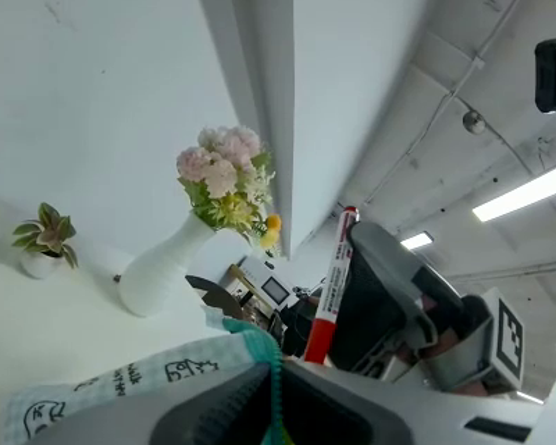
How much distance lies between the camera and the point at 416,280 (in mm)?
128

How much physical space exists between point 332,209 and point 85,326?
4.569 m

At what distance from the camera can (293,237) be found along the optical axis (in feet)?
9.134

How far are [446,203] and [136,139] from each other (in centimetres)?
343.4

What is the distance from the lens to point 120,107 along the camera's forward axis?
417 mm

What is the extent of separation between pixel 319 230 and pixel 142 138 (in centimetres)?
456.1

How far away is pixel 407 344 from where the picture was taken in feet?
0.435

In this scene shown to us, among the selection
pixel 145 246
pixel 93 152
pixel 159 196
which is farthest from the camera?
pixel 145 246

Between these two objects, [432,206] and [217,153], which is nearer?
[217,153]

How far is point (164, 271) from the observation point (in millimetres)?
312

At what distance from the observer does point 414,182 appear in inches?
108.72

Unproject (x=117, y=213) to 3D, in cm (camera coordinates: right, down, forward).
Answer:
(-52.1, -4.8, 59.0)

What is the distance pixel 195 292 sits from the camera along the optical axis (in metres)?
0.604

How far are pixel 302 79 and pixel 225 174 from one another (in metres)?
0.643

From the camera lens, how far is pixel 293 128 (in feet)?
2.864

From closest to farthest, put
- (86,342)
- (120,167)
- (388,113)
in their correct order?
(86,342) → (120,167) → (388,113)

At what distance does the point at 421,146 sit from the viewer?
228.1 cm

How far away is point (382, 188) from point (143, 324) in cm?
368.4

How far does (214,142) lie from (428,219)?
12.230 ft

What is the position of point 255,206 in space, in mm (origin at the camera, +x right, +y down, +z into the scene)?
(-40, -29, 368)

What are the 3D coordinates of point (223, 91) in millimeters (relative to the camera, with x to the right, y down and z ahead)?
(-175, -439, 645)

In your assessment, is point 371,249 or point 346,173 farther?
point 346,173
